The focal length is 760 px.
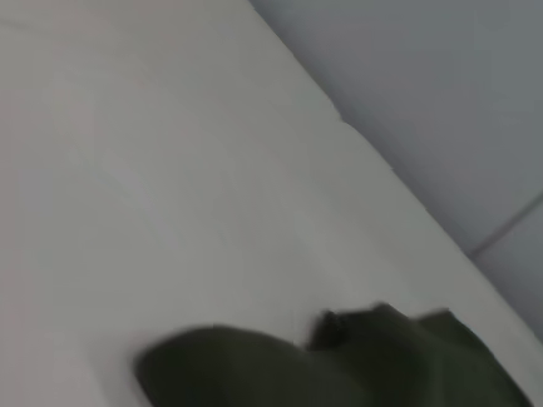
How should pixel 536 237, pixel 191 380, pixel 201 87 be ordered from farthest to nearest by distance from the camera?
1. pixel 536 237
2. pixel 201 87
3. pixel 191 380

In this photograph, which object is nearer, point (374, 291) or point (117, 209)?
point (117, 209)

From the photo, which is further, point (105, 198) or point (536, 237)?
point (536, 237)

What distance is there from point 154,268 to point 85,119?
10.8cm

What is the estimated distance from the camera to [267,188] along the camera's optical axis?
0.535 meters

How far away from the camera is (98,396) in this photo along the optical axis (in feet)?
0.888

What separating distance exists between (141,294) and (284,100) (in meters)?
0.425

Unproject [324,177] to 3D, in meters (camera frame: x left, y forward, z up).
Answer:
(-0.045, 0.645, 0.022)

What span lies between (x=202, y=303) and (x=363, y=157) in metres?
0.450

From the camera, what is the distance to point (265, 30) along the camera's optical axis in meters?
0.884

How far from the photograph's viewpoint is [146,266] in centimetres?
35.4

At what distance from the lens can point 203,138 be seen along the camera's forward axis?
0.521 m

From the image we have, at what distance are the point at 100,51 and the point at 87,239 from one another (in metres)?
0.204

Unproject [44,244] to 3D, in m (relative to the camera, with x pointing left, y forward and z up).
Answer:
(0.092, 0.314, -0.017)

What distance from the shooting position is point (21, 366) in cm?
25.7

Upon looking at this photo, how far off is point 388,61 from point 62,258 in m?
0.650

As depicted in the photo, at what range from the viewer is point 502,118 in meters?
0.837

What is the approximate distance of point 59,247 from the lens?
1.047ft

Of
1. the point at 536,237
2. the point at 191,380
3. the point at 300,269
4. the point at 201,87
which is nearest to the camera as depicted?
the point at 191,380

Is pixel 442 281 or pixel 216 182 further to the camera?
pixel 442 281

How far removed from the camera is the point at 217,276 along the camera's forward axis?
394mm

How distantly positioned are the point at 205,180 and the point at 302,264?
0.081 meters

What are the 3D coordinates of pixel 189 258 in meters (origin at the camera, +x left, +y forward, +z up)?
(0.041, 0.387, -0.028)
